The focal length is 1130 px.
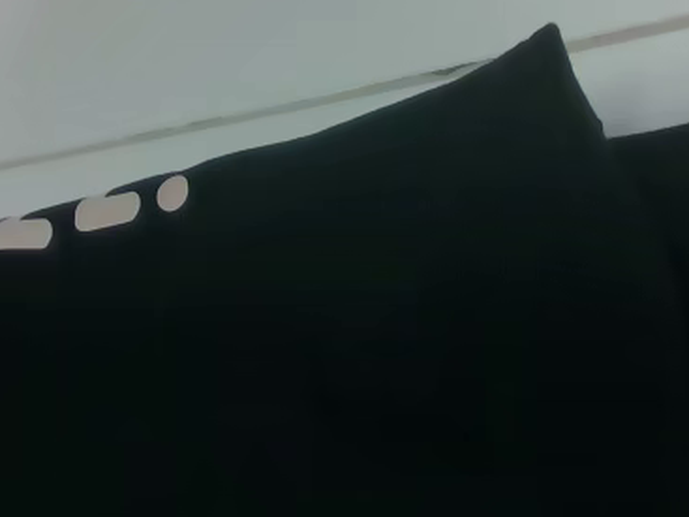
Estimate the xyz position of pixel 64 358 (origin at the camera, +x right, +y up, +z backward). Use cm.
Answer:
(-9.8, -3.5, -39.6)

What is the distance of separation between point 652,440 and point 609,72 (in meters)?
0.143

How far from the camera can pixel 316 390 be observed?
332 mm

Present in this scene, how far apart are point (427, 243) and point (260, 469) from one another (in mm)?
83

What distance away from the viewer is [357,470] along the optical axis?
30.8 cm

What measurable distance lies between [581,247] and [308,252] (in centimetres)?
8.9

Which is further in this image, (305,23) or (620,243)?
(305,23)

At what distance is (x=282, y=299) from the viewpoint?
357 millimetres

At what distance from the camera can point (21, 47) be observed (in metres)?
0.593

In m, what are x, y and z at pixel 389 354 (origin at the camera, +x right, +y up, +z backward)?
(0.013, -0.027, -0.324)

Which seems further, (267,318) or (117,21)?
(117,21)

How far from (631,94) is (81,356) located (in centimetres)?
20.2

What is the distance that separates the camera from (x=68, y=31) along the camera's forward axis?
579mm

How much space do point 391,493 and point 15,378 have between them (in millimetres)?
169

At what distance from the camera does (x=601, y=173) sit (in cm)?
33.0

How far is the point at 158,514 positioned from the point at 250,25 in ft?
0.797

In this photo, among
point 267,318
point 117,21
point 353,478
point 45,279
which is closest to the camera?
point 353,478

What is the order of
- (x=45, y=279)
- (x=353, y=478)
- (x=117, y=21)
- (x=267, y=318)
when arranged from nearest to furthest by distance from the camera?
(x=353, y=478) < (x=267, y=318) < (x=45, y=279) < (x=117, y=21)

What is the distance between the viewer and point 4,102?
563 millimetres

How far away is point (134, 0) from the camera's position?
0.566m

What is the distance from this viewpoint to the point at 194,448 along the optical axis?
0.342 metres

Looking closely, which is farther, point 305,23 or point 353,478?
point 305,23

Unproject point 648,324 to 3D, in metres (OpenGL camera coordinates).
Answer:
(0.077, -0.017, -0.293)
